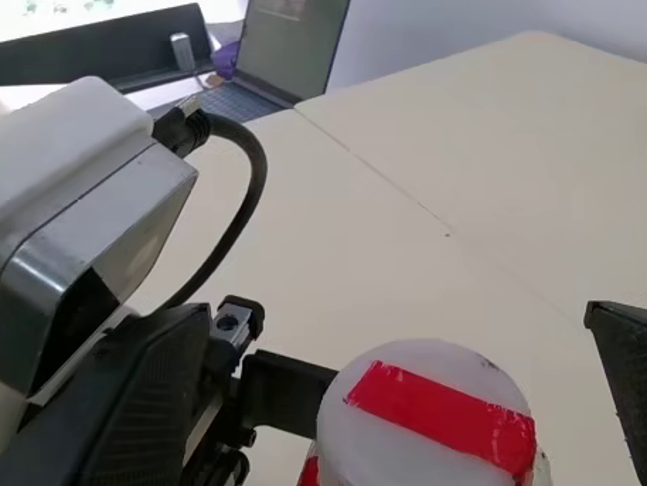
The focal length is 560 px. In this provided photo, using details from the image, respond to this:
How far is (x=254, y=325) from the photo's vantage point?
158mm

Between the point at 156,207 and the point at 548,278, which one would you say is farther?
the point at 548,278

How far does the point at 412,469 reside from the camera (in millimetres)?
82

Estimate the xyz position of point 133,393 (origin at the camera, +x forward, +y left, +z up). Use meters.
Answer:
(0.068, 0.023, -0.019)

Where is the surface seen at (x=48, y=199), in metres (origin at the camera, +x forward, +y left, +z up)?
(0.089, 0.043, 0.007)

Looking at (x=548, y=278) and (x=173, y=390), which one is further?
(x=548, y=278)

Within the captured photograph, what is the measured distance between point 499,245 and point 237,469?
0.306 m

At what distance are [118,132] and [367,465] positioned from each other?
70mm

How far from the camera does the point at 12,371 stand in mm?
93

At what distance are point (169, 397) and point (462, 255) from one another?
1.167 feet

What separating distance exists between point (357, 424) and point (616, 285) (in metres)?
0.330

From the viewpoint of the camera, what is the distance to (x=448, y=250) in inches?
16.53

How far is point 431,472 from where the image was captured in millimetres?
82

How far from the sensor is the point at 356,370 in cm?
9.7

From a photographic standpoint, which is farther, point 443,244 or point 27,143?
point 443,244

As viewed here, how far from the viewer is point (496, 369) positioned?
0.315ft

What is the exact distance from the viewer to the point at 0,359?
0.301 ft

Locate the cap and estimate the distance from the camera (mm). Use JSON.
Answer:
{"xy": [424, 455], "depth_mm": 84}
